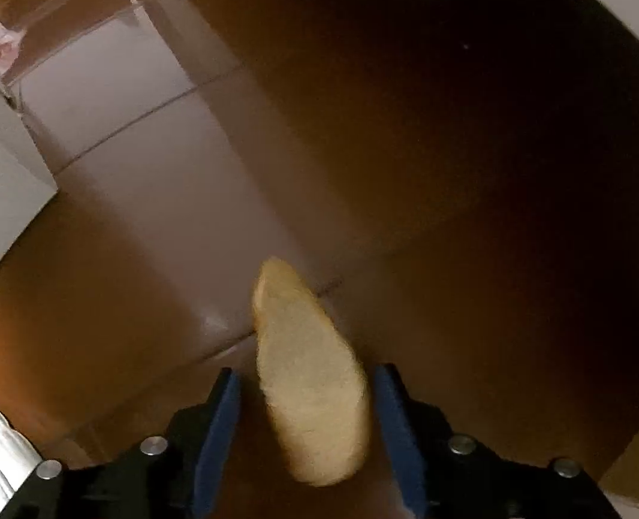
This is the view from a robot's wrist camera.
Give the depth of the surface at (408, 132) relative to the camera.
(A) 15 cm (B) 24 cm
(A)
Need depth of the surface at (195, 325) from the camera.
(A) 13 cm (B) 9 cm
(A)
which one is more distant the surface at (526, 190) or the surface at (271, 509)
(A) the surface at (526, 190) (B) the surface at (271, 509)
(A)
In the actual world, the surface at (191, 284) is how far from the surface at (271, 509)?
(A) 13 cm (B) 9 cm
(B)
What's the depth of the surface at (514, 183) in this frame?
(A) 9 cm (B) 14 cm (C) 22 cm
(B)
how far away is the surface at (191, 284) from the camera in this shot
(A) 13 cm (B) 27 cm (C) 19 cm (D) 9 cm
(A)
